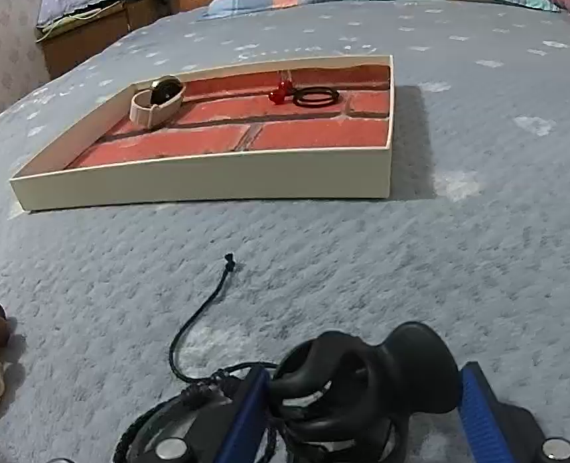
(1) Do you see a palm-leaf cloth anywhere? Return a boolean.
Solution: False
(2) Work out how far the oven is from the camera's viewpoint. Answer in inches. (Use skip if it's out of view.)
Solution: skip
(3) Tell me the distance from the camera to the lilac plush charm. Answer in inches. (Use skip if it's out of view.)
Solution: skip
